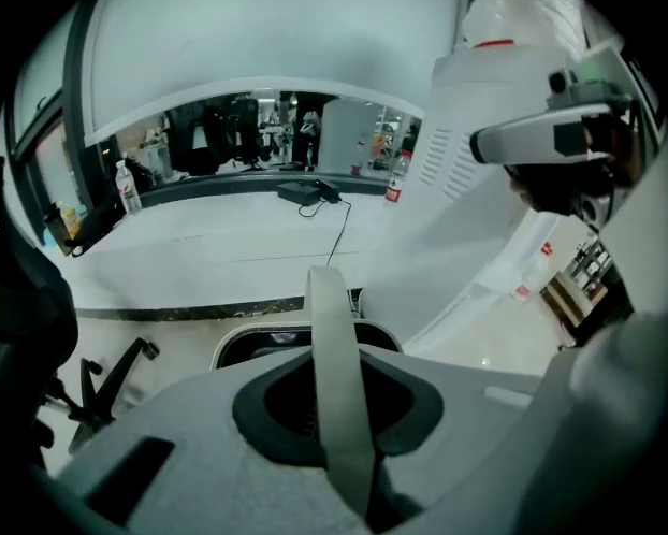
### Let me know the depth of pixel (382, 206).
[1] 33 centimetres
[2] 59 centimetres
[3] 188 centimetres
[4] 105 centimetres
[2]

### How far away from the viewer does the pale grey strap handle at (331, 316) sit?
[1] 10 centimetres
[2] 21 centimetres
[1]

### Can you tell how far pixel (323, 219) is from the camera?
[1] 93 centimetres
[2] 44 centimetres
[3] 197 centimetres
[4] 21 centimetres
[2]

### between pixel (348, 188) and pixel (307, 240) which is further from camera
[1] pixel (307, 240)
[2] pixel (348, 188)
[2]

